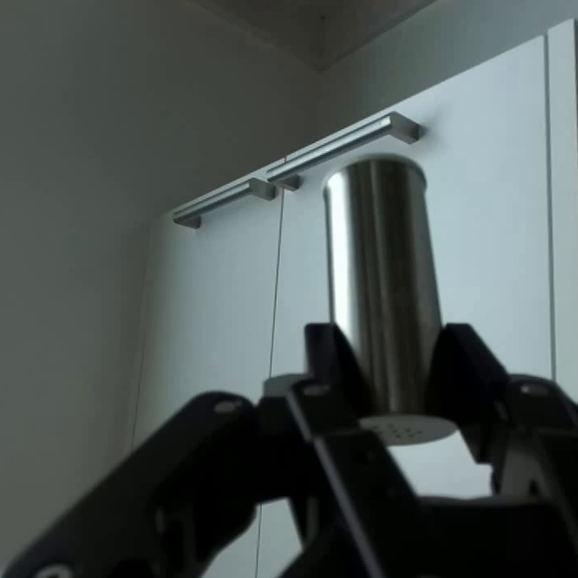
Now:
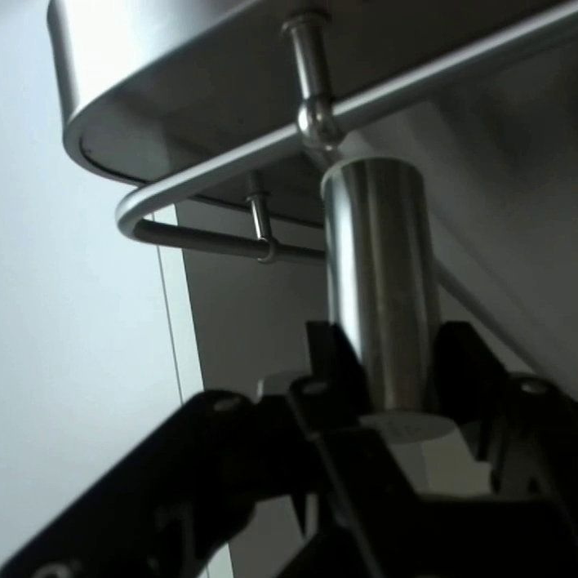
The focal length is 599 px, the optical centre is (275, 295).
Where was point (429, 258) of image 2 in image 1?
moved
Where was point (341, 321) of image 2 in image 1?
moved
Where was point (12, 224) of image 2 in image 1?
hidden
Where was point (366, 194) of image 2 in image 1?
moved
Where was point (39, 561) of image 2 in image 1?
on the gripper
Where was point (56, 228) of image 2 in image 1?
hidden
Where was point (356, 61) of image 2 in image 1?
out of view
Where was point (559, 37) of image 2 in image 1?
out of view
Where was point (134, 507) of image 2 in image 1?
on the gripper
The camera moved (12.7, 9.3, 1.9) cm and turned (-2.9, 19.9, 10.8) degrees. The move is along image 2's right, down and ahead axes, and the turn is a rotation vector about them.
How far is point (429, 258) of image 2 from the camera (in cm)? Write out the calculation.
In image 1: it moved, so can't triangulate
Estimated depth ≈ 16.1 cm
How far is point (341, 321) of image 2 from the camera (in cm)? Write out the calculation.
In image 1: it moved, so can't triangulate
Estimated depth ≈ 15.6 cm
